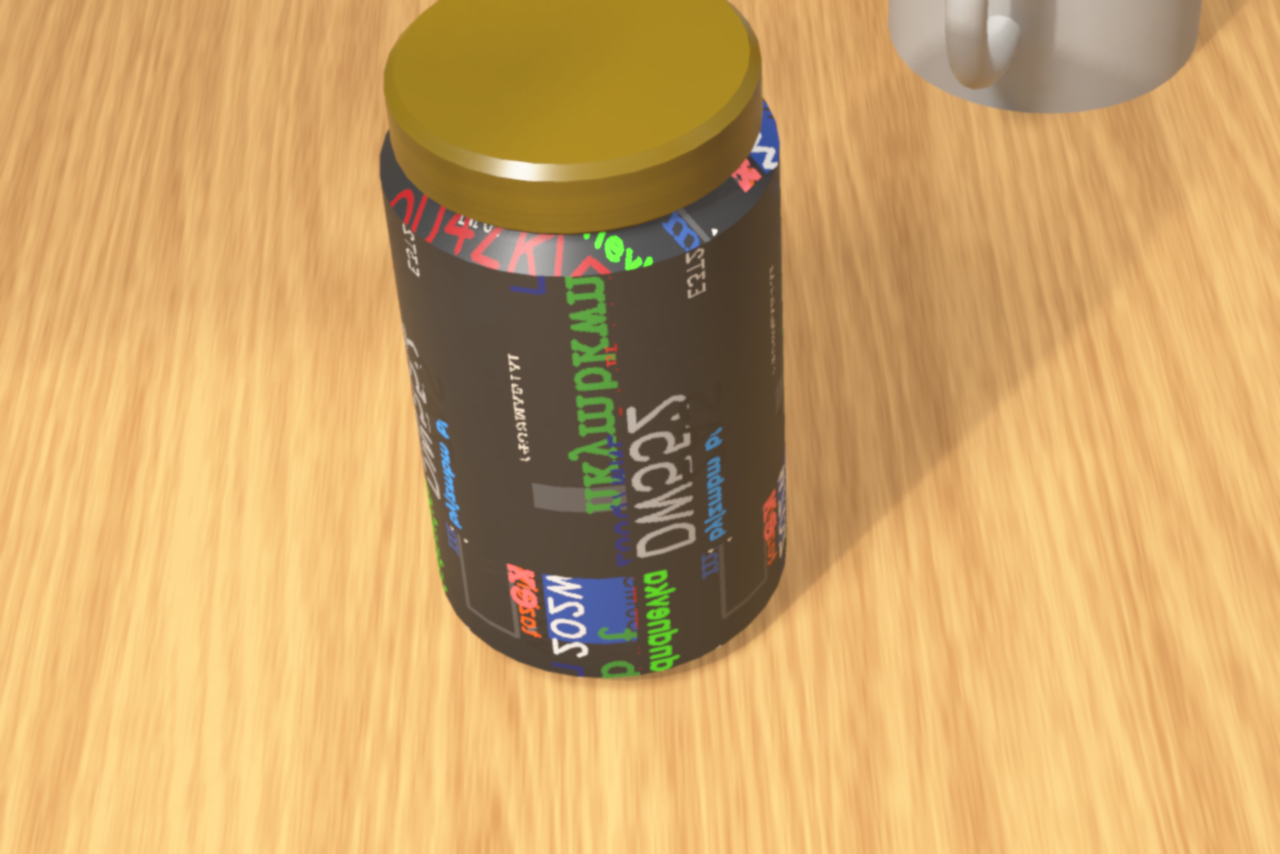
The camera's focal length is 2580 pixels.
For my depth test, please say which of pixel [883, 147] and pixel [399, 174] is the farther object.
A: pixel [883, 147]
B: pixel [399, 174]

A: pixel [883, 147]

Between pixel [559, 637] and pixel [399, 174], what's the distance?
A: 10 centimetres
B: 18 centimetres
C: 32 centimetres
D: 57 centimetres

A: 10 centimetres

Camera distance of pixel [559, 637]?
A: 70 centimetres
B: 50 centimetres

B: 50 centimetres

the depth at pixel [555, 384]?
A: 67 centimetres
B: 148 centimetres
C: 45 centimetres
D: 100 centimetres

C: 45 centimetres

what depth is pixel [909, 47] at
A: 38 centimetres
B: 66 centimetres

B: 66 centimetres

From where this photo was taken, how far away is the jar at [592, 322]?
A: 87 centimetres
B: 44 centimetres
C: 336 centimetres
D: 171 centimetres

B: 44 centimetres

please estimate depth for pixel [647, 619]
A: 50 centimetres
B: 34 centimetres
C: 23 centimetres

A: 50 centimetres

